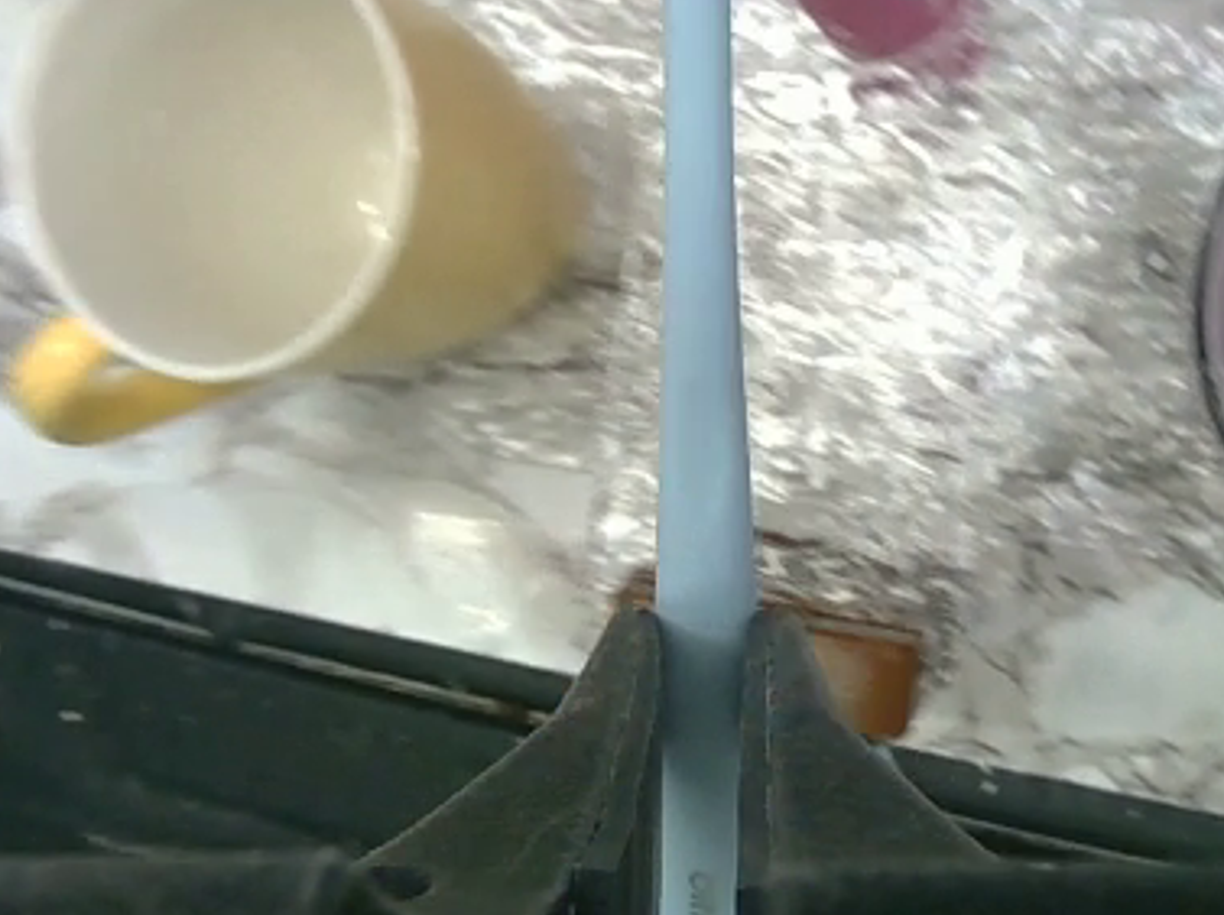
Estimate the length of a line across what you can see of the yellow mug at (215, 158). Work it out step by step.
True size ~ 9.3 cm
Endpoints: (24, 208), (514, 81)
Size in the image = sqrt((514 - 24)**2 + (208 - 81)**2) = 506 px
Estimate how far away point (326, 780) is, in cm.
35.1
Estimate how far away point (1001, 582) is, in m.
0.299
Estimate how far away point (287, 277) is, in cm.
27.8
